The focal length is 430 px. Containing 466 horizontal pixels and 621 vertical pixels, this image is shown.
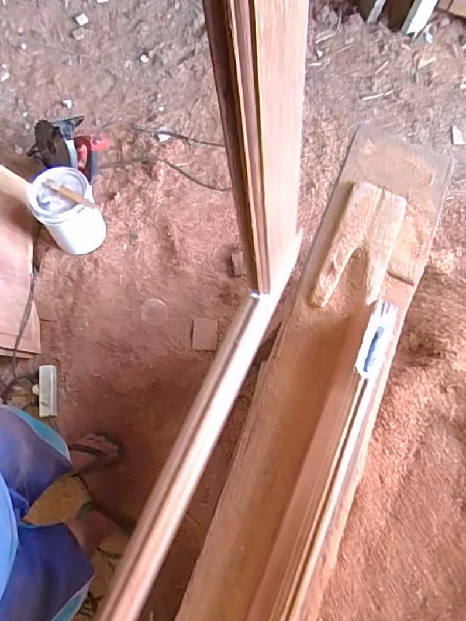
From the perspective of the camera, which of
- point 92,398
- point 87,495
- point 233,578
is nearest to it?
point 233,578

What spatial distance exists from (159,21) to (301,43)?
5.840 ft

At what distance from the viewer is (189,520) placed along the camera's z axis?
1221 millimetres

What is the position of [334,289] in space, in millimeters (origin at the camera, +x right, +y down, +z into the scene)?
(174, -34, 758)

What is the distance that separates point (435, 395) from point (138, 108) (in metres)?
1.47

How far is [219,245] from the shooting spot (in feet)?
4.91

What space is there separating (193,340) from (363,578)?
0.84 metres

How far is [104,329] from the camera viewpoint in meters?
1.34

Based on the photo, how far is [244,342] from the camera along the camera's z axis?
2.151 ft

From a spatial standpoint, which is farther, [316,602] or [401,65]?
[401,65]

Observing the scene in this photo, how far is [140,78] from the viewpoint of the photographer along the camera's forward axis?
172.0 centimetres

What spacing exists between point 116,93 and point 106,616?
1.75 m

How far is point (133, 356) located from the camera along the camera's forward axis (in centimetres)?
131.1

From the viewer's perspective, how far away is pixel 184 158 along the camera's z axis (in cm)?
159.9

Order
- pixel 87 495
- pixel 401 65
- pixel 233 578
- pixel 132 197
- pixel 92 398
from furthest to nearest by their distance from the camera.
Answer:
pixel 401 65
pixel 132 197
pixel 92 398
pixel 87 495
pixel 233 578

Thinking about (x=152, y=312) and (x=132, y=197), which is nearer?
(x=152, y=312)

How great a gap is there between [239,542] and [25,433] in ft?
1.28

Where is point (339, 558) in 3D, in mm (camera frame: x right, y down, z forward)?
(168, 392, 650)

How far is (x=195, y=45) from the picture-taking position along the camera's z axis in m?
1.76

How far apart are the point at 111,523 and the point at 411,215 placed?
1058 millimetres

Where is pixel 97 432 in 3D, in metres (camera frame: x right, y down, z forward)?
(-0.419, 0.378, 1.262)

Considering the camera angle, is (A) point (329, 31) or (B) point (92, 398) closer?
(B) point (92, 398)

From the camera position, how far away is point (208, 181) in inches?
62.16
